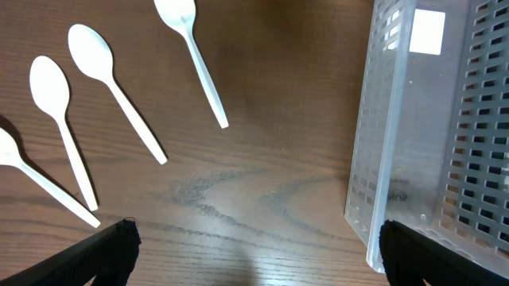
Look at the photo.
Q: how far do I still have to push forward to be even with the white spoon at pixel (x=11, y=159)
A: The forward offset of the white spoon at pixel (x=11, y=159) from the gripper's fingertips along the approach axis is 15.9 centimeters.
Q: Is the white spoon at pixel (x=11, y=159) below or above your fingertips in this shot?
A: In the shot, the white spoon at pixel (x=11, y=159) is above the fingertips.
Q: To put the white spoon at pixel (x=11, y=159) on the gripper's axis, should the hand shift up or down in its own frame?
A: To aim directly at the white spoon at pixel (x=11, y=159), the end effector must shift, in its own frame, down.
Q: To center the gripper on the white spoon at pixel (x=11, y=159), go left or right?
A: To grasp the white spoon at pixel (x=11, y=159), the jaws have to slide left.
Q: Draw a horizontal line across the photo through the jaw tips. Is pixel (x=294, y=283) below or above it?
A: In the photo, pixel (x=294, y=283) is below the jaw tips.
